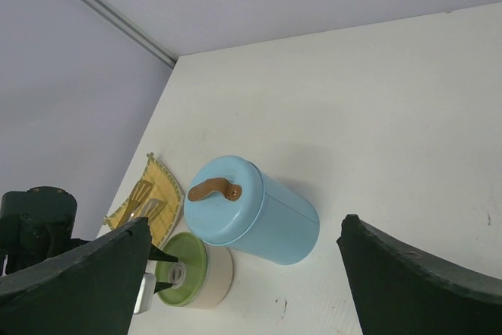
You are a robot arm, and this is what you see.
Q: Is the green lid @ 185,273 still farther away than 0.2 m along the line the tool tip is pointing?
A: No
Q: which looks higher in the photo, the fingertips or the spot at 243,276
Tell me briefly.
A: In the photo, the fingertips appear higher than the spot at 243,276.
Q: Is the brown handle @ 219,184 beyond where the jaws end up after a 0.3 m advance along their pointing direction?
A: No
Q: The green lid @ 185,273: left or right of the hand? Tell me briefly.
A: Easy: left.
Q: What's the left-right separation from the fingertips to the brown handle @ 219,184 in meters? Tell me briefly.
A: 0.030 m left, approximately.
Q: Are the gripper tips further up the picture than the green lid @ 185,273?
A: Yes.
